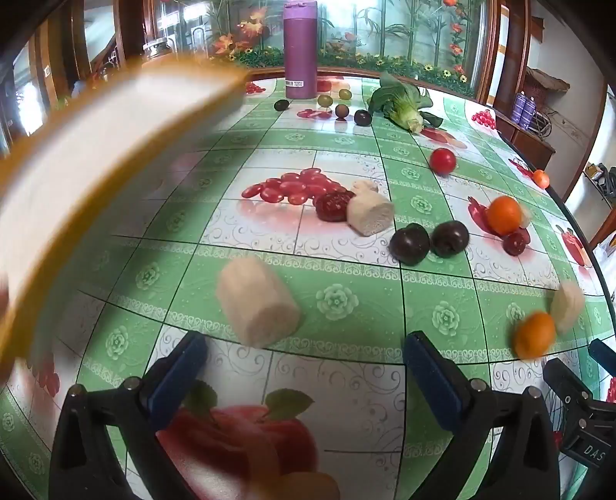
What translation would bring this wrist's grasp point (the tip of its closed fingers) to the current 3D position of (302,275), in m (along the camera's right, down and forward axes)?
(-0.001, -0.029, 0.005)

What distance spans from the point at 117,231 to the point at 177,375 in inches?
6.39

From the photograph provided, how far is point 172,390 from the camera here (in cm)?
7.0

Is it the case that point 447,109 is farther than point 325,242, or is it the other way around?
point 447,109

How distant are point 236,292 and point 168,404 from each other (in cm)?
5.4

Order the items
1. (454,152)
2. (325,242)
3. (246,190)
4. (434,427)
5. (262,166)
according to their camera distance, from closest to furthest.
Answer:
(434,427) < (325,242) < (246,190) < (262,166) < (454,152)

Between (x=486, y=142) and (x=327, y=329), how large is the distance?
47.9cm

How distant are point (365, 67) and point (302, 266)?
4.020 ft

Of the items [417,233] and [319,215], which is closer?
[417,233]

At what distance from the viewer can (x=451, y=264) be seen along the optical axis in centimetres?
14.1

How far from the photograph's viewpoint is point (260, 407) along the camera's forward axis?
9.2cm

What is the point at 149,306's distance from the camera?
121 mm

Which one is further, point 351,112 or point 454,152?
point 351,112

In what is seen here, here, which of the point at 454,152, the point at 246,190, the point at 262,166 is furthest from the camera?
the point at 454,152

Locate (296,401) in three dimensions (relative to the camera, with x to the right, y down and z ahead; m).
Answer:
(-0.004, 0.062, 0.094)

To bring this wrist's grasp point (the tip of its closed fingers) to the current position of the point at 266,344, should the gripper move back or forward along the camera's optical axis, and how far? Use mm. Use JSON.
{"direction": "back", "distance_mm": 23}

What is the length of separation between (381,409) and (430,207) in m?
0.16

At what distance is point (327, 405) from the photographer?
0.306 feet

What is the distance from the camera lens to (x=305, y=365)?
0.344ft

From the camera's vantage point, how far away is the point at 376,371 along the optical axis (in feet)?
0.34

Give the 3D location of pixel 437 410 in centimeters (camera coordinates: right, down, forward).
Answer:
(5.0, 5.5, 6.6)

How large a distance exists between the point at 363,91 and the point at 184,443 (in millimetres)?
588

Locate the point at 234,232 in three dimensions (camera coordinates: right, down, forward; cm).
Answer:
(-4.8, -2.2, 15.6)

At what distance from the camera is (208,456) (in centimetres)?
7.5

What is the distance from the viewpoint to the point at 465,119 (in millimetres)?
367

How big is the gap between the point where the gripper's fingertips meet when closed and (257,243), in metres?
0.06

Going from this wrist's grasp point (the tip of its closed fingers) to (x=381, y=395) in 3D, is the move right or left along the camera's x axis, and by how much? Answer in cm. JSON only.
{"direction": "right", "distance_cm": 3.7}
